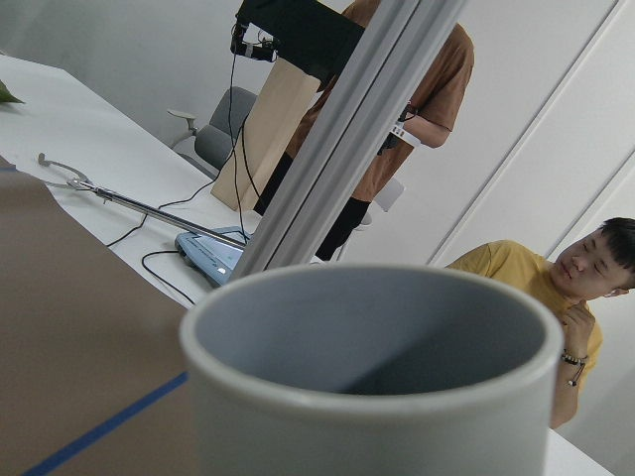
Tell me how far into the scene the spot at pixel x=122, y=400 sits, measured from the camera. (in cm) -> The camera is 40.8cm from the spot at pixel x=122, y=400.
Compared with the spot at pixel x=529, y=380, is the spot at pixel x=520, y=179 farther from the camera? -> yes
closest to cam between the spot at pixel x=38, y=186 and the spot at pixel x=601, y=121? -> the spot at pixel x=38, y=186
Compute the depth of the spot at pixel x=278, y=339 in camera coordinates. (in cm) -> 13.6cm.
